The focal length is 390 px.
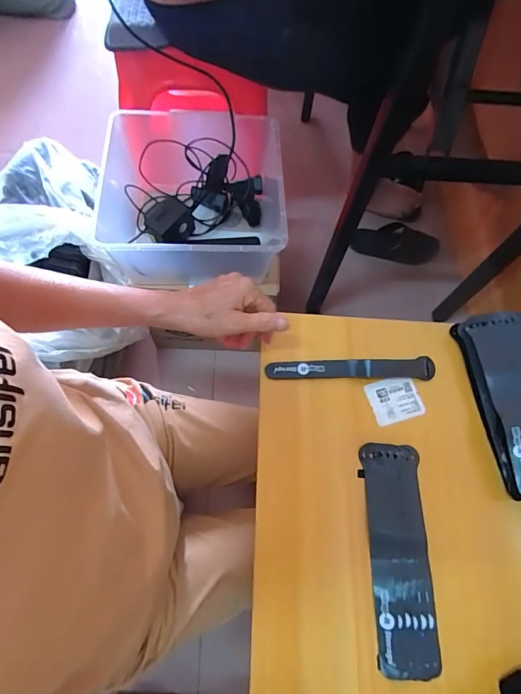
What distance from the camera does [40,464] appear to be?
0.230 meters

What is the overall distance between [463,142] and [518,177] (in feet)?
0.352

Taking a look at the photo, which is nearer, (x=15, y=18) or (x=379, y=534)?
(x=379, y=534)

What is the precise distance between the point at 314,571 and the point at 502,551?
197 mm

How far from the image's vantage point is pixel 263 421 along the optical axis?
1.436 ft

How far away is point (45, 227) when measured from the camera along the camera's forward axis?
2.303ft

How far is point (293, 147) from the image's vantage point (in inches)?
57.80

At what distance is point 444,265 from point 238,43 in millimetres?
807

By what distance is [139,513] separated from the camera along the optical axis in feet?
1.181

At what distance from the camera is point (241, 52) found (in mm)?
741

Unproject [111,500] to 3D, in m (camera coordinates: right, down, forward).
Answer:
(-0.118, 0.122, 0.309)

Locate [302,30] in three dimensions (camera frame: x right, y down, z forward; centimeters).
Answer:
(7.0, -52.8, 65.0)

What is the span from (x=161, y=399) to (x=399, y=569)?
1.094ft

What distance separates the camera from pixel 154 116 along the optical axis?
0.693 meters

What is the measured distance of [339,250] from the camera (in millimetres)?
793

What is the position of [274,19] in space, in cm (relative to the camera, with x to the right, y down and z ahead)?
(2.3, -53.7, 64.0)

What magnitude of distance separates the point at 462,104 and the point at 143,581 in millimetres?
699

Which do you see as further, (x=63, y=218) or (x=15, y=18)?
(x=15, y=18)

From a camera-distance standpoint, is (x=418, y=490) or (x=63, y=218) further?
(x=63, y=218)

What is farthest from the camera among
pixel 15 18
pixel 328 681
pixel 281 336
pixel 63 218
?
pixel 15 18

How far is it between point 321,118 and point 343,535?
4.332ft

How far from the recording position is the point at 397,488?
0.404 m

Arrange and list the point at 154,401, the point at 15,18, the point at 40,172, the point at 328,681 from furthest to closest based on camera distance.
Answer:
the point at 15,18 > the point at 40,172 > the point at 154,401 > the point at 328,681
